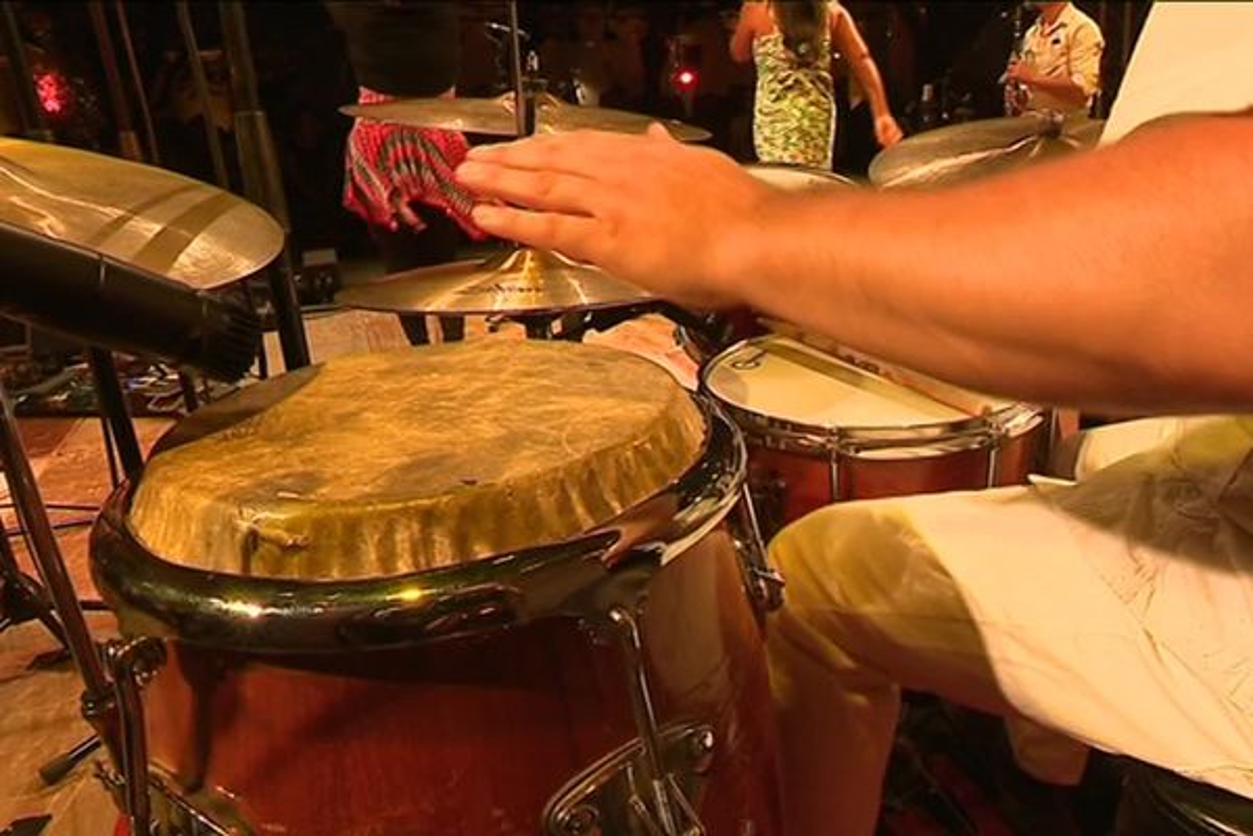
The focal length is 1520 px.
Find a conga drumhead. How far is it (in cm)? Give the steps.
Pixel: (414, 458)
Opposite edges: (130, 513), (702, 416)
Span in the image = √((702 − 130)² + (513 − 416)²) = 580 px
True span ≈ 28.0 cm
Distance from the camera = focal length × true span / span in the image = 1520 × 28.0 / 580 = 73.4 cm
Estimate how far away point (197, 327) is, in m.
0.728
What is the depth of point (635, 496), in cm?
73.2
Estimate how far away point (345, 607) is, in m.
0.677
